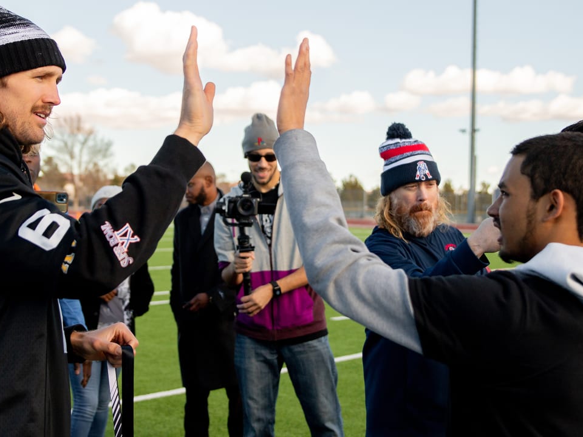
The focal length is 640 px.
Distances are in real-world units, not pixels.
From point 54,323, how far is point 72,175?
65.7 meters

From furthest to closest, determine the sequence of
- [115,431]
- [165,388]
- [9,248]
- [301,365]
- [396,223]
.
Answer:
1. [165,388]
2. [301,365]
3. [396,223]
4. [115,431]
5. [9,248]

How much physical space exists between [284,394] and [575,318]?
4.97m

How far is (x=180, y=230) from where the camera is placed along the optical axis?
542 cm

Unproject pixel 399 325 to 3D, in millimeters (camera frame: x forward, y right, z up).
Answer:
(1524, 253, -253)

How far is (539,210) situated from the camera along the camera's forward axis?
1.65m

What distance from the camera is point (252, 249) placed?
4496 millimetres

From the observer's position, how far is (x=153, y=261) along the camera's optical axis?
1839 centimetres

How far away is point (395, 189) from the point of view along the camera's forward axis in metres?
3.52

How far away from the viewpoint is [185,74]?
5.87 ft

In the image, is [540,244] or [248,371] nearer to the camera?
[540,244]

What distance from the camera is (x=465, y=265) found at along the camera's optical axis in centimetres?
255

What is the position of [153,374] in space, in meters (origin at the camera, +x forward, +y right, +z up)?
(6.86, -1.49, -1.69)

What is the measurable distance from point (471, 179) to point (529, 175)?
31.3m

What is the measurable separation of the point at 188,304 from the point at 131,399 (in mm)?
3387

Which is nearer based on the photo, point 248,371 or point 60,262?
point 60,262

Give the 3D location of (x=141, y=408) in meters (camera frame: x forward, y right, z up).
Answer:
(5.73, -1.35, -1.72)

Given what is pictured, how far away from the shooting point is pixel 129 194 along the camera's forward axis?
1.61 m

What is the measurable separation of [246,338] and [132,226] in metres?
3.02

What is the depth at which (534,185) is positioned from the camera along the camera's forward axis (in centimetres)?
166

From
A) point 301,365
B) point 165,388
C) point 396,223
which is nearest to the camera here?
point 396,223

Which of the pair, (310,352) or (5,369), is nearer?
(5,369)

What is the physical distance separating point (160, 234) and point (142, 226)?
9 cm
